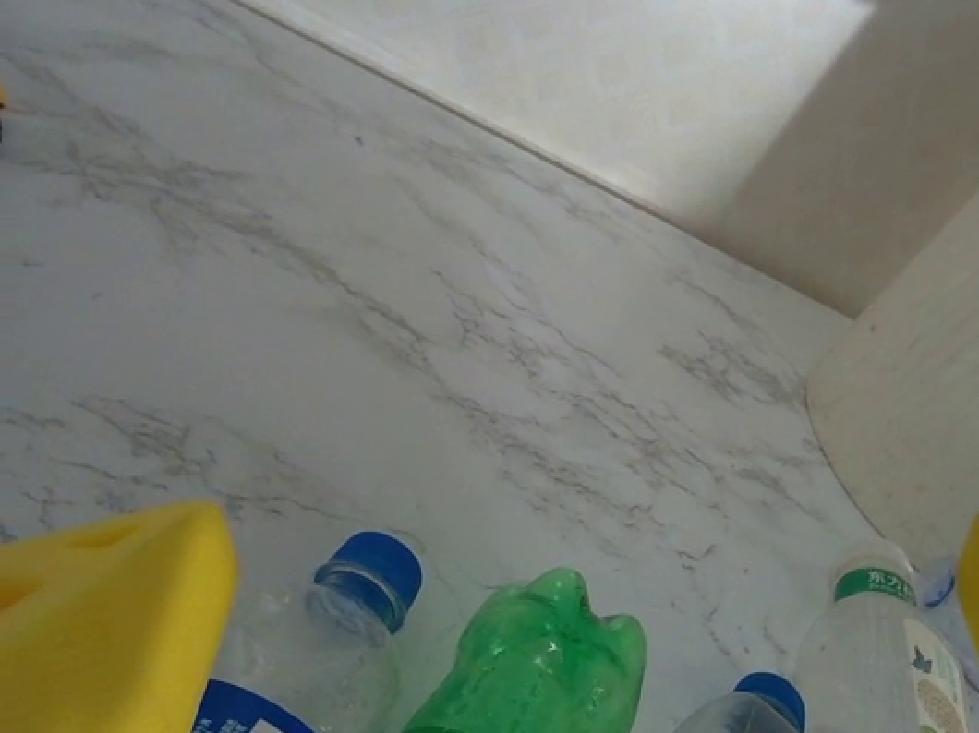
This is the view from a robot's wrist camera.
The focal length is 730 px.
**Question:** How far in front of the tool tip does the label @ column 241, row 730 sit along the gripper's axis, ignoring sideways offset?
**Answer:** 0.024 meters

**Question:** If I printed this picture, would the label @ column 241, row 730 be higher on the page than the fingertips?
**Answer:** no

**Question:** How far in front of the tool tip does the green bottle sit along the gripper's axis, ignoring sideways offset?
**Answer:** 0.062 meters

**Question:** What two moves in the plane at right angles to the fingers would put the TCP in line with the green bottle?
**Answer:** left: 0.016 meters / down: 0.127 meters

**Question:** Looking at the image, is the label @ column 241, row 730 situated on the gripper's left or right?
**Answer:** left

